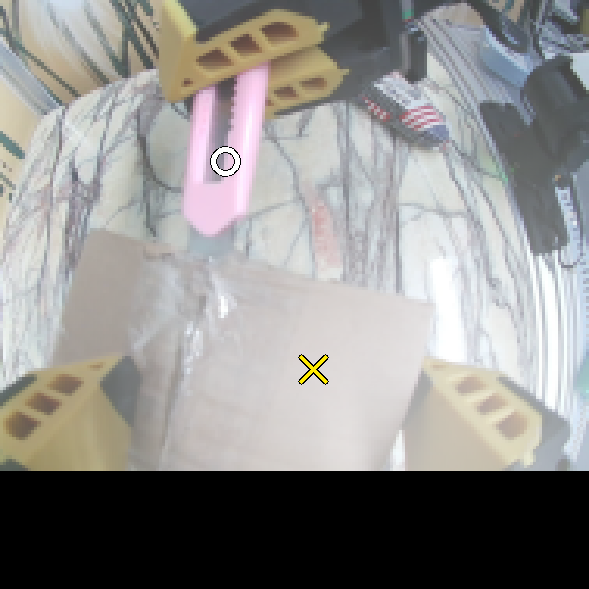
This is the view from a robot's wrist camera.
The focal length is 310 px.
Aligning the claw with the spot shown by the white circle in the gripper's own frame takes 0.007 m left and 0.056 m up.
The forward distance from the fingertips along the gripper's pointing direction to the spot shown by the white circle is 0.036 m.
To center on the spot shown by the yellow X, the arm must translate right.
